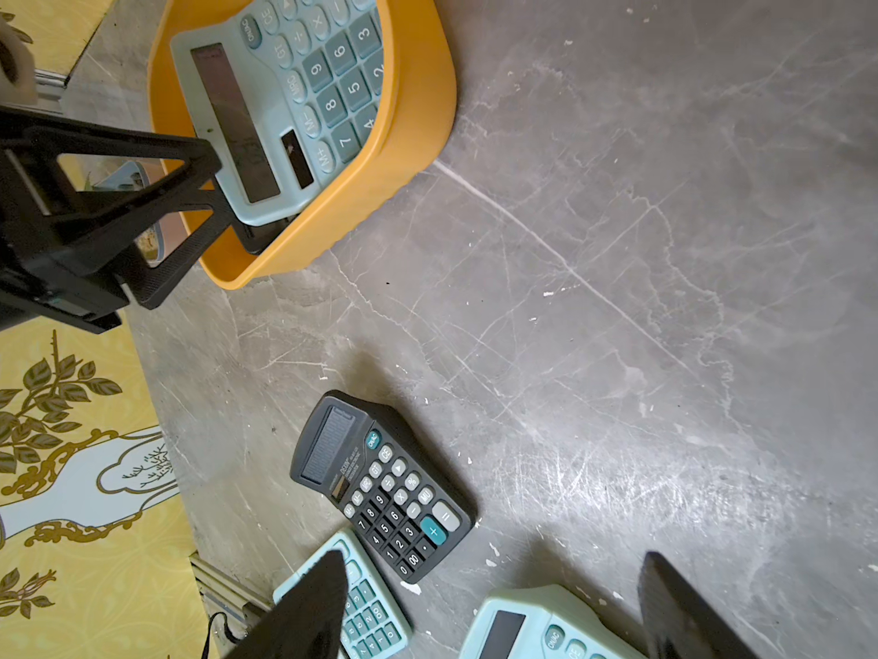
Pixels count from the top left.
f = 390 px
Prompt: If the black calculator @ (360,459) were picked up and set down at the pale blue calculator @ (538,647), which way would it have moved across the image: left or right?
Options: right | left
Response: right

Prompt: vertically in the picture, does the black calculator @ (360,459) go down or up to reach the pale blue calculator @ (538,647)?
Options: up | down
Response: down

